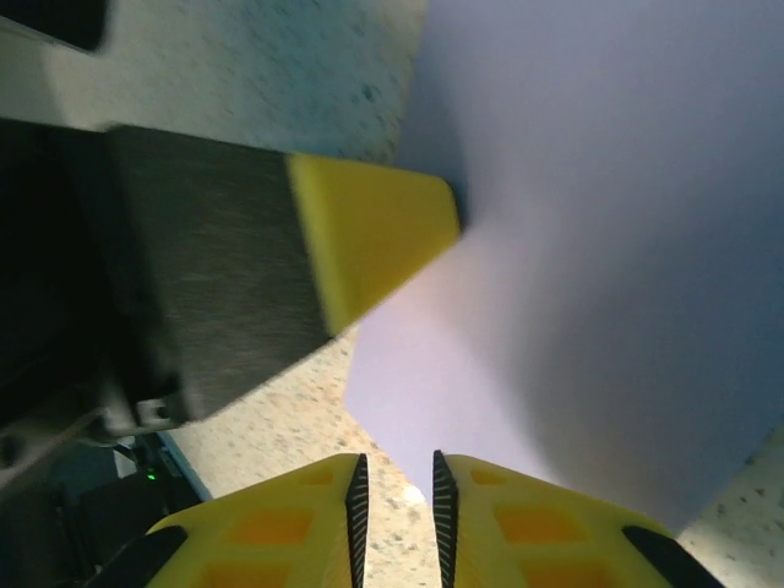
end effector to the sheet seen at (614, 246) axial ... 15 mm
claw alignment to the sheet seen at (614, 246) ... Right by 39 mm, up by 42 mm
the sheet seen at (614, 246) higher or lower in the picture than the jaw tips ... Higher
